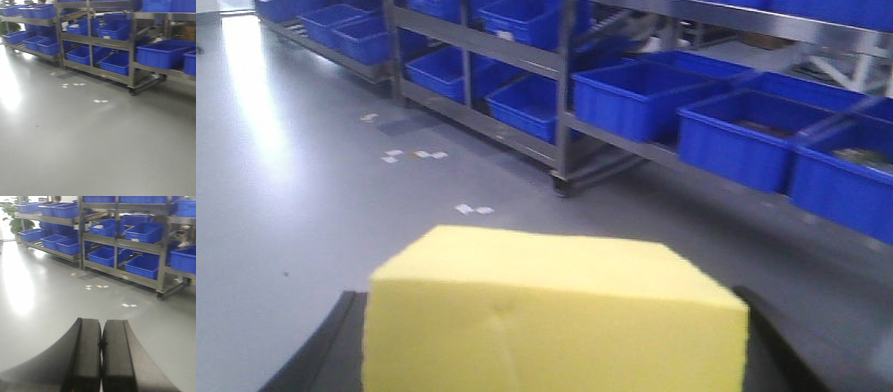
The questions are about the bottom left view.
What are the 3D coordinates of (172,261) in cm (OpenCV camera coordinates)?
(72.6, -31.9, 197.9)

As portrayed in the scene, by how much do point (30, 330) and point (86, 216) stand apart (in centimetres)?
193.0

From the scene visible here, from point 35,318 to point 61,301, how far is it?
0.39 meters

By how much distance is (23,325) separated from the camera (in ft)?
5.75

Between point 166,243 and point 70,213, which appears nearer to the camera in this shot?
point 166,243

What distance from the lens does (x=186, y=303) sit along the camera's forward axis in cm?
210.7

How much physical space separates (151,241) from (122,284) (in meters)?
0.64

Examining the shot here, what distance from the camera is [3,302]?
2123mm

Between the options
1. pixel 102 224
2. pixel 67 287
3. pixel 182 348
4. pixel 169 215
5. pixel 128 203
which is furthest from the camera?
pixel 102 224

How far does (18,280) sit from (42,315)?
1036 millimetres

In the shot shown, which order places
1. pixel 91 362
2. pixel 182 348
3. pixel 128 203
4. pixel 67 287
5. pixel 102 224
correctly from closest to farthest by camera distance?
pixel 91 362 < pixel 182 348 < pixel 128 203 < pixel 67 287 < pixel 102 224

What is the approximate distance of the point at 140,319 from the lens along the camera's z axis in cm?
182.1

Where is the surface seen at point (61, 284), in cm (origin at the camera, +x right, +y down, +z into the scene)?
(-46.4, -12.4, 257.6)

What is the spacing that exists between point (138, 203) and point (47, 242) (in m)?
1.85

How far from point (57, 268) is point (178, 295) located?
1841 mm

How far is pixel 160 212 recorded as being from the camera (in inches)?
78.36

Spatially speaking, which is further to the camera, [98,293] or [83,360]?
[98,293]

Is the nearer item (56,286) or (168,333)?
(168,333)

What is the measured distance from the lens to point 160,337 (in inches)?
62.60

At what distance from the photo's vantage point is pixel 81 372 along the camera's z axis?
0.08m

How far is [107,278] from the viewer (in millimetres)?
2776

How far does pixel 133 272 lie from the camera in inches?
95.79

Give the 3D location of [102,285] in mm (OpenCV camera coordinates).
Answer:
(53, -112, 2564)
